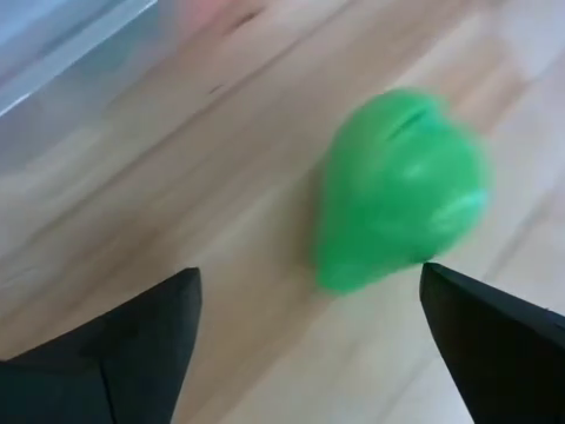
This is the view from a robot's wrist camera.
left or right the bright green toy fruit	right
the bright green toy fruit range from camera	105 mm
